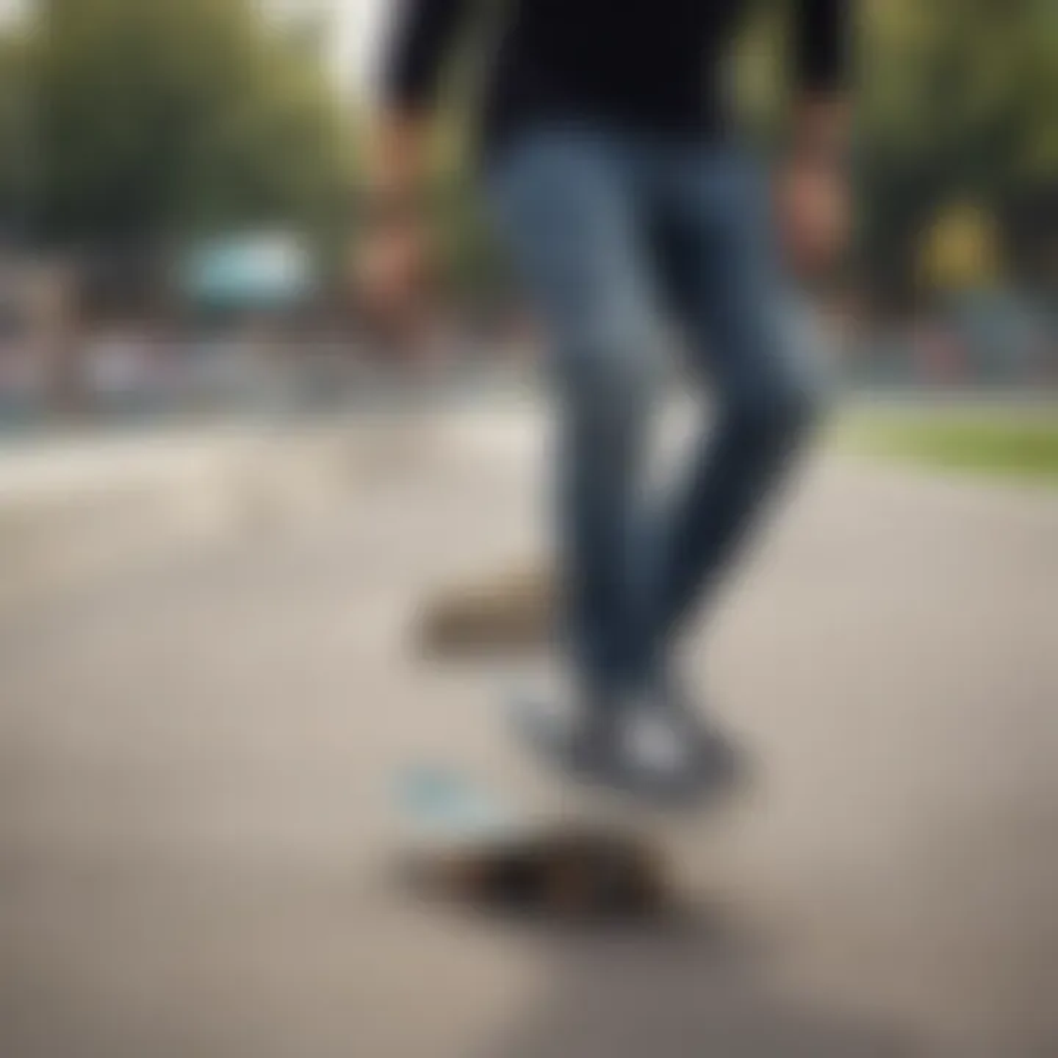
Please tell me the depth of the skateboard as seen from the camera. 3.86 m
Please tell me the depth of the denim jeans @ (607,375) as seen from the camera. 3.71 m
Please tell me the depth of the spot at pixel (121,811) as seen from the camera. 3.91 m
Please tell me the depth of the spot at pixel (184,388) as seen from the camera. 3.95 m
